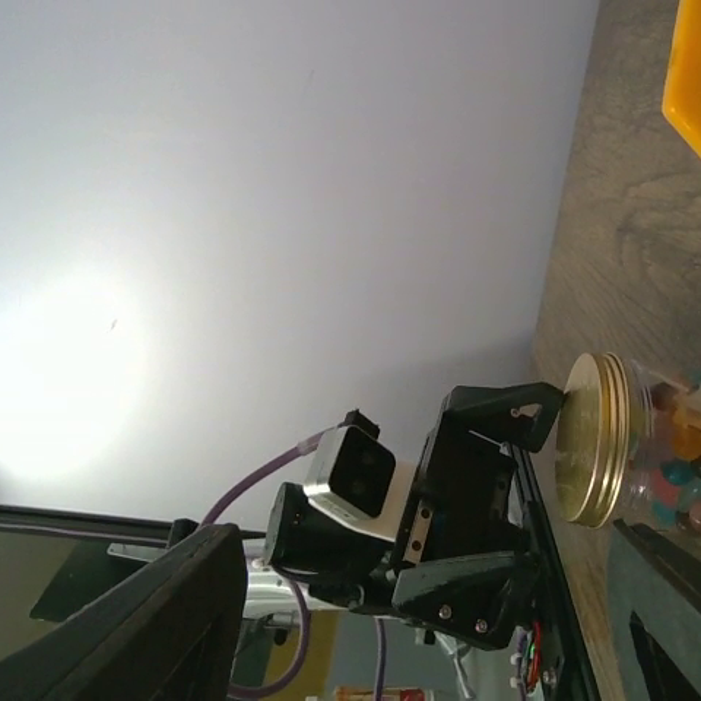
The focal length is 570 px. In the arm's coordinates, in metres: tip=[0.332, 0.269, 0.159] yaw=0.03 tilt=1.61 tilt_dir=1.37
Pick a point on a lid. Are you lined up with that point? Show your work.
Lid: pixel (595, 415)
Where the gripper would land if lowered straight down: right of the image
Offset right in the image ≈ -0.012 m
Offset up in the image ≈ 0.153 m
Image right, in the arm's axes = (cos(yaw), sin(yaw)) = (cos(0.03), sin(0.03)) = (1.000, 0.030)
Image up, in the arm's axes = (-sin(yaw), cos(yaw)) = (-0.030, 1.000)
Move = offset right × image right + offset up × image up = -0.012 × (1.000, 0.030) + 0.153 × (-0.030, 1.000) = (-0.017, 0.153) m
New position = tip + move = (0.332, 0.269) + (-0.017, 0.153) = (0.315, 0.422) m
Length of the move = √((-0.017)² + 0.153²) = 0.154 m
Lined up (within 0.02 m)? 0.154 ≥ 0.02, so no
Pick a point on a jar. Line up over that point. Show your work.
Jar: pixel (659, 449)
Where the gripper would land if lowered straight down: right of the image
Offset right in the image ≈ -0.022 m
Offset up in the image ≈ 0.151 m
Image right, in the arm's axes = (cos(yaw), sin(yaw)) = (cos(0.03), sin(0.03)) = (1.000, 0.030)
Image up, in the arm's axes = (-sin(yaw), cos(yaw)) = (-0.030, 1.000)
Move = offset right × image right + offset up × image up = -0.022 × (1.000, 0.030) + 0.151 × (-0.030, 1.000) = (-0.027, 0.150) m
New position = tip + move = (0.332, 0.269) + (-0.027, 0.150) = (0.305, 0.419) m
Length of the move = √((-0.027)² + 0.150²) = 0.152 m
Lined up to begin with (within 0.02 m)? 0.152 ≥ 0.02, so no
